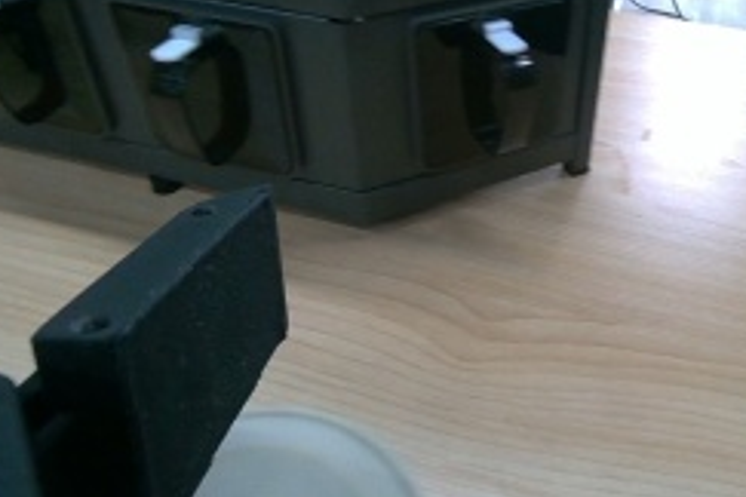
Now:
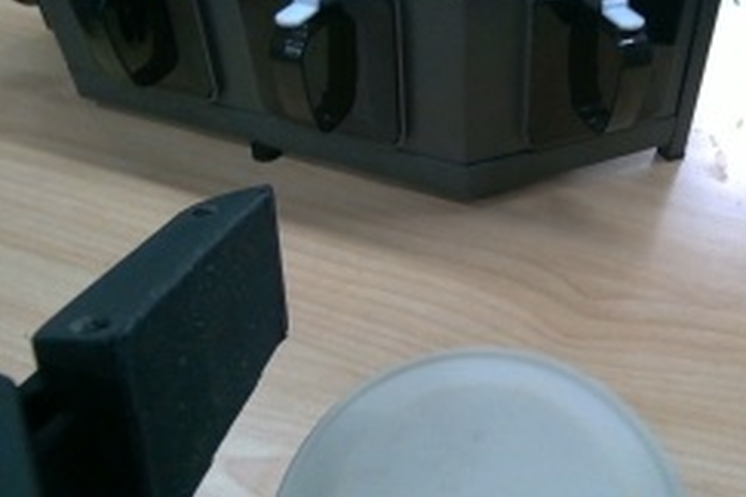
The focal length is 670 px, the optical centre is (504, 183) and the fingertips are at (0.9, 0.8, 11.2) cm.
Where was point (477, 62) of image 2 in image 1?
[363, 91]
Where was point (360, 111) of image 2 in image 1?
[253, 143]
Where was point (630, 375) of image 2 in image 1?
[521, 396]
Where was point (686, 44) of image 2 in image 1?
[577, 64]
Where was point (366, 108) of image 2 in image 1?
[258, 139]
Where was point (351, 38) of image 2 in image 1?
[239, 70]
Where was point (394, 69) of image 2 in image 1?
[282, 100]
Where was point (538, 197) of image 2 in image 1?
[440, 219]
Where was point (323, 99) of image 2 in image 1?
[217, 131]
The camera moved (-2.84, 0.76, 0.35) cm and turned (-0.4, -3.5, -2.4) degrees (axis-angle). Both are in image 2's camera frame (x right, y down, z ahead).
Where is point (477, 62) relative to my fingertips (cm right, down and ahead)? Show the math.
In image 1: (363, 91)
Lens distortion: small
With the camera's turn undone = (363, 91) rotated by (0.4, 3.5, 2.4) degrees = (409, 82)
Shift in x = 409 - 477 = -68 px
Pixels from centre = 409 - 504 = -95 px
Depth = (focal length * move right - pixels from centre * move ahead) / shift = (670 * (-2.84) - (-95) * 0.35) / (-68) = (-1902.8 - (-33.25)) / (-68) = -1869.55 / (-68) = 27.5 cm
Right of the camera = (x - centre x) * depth / focal length = (477 - 504) * 27.5 / 670 = -1.1 cm
Down from the camera = (y - centre y) * depth / focal length = (62 - 183) * 27.5 / 670 = -5.0 cm
From the fingertips = (right, down, depth) - fingertips = (-1.1, -5.0, 27.5) - (0.9, 0.8, 11.2) = (-2.0, -5.8, 16.3) cm
If I closed now, would that point be between the fingertips? no
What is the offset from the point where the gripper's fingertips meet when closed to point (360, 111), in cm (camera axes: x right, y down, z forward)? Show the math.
In image 1: (253, 143)
Lens distortion: small
With the camera's turn undone = (253, 143) rotated by (0.4, 3.5, 2.4) degrees = (300, 130)
Shift in x = 300 - 360 = -60 px
Pixels from centre = 300 - 504 = -204 px
Depth = (focal length * move right - pixels from centre * move ahead) / shift = (670 * (-2.84) - (-204) * 0.35) / (-60) = (-1902.8 - (-71.4)) / (-60) = -1831.4 / (-60) = 30.5 cm
Right of the camera = (x - centre x) * depth / focal length = (360 - 504) * 30.5 / 670 = -6.6 cm
Down from the camera = (y - centre y) * depth / focal length = (111 - 183) * 30.5 / 670 = -3.3 cm
From the fingertips = (right, down, depth) - fingertips = (-6.6, -3.3, 30.5) - (0.9, 0.8, 11.2) = (-7.5, -4.1, 19.3) cm
If I closed now, would that point be between the fingertips? no
